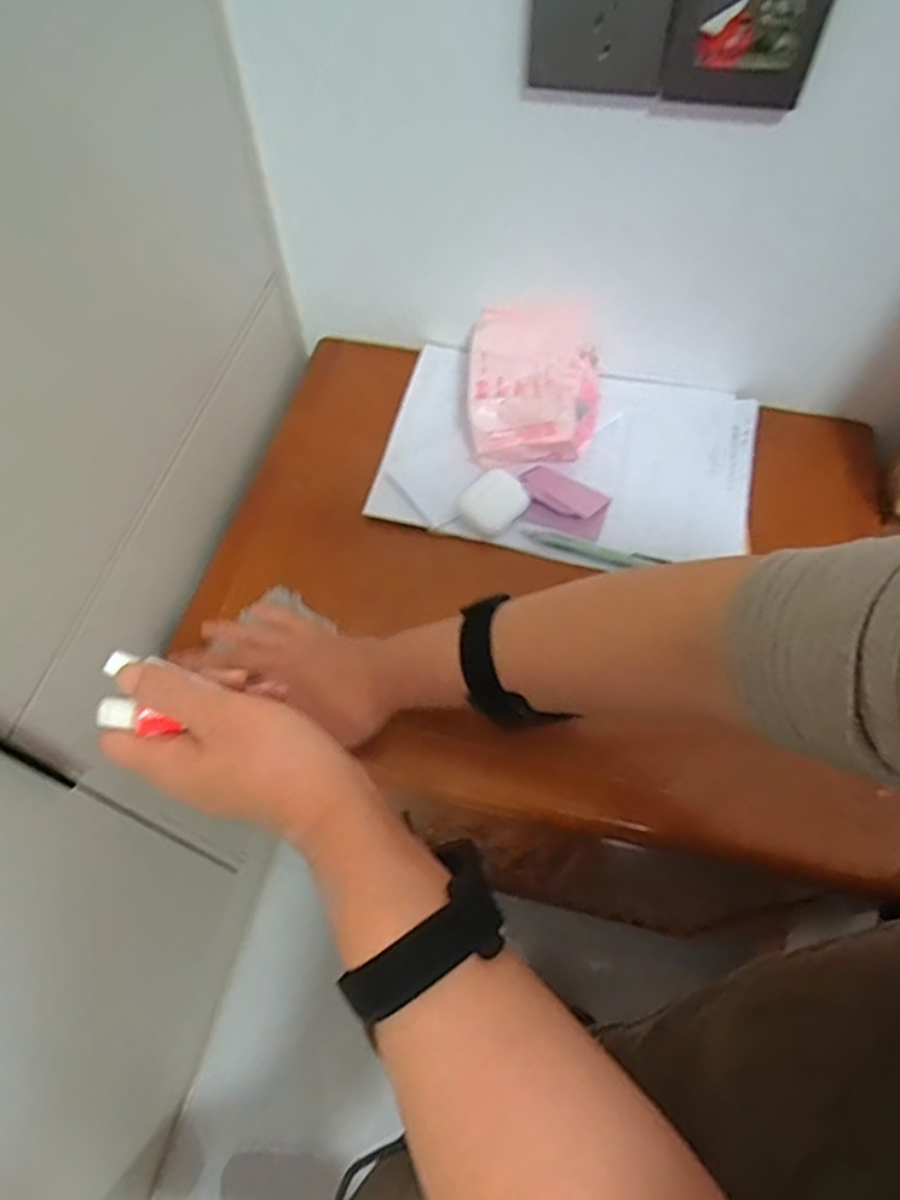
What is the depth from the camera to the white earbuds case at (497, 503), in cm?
57.1
